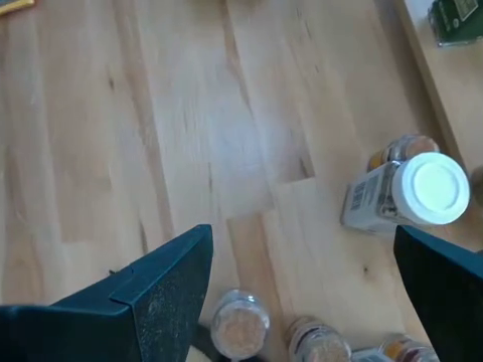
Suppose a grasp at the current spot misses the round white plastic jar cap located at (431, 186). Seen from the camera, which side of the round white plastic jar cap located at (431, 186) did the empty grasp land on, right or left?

left

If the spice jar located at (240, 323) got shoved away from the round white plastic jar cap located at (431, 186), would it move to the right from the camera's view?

no

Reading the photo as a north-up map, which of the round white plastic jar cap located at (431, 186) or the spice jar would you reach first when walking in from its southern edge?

the spice jar

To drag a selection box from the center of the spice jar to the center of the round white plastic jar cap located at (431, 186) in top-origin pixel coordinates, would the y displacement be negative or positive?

negative

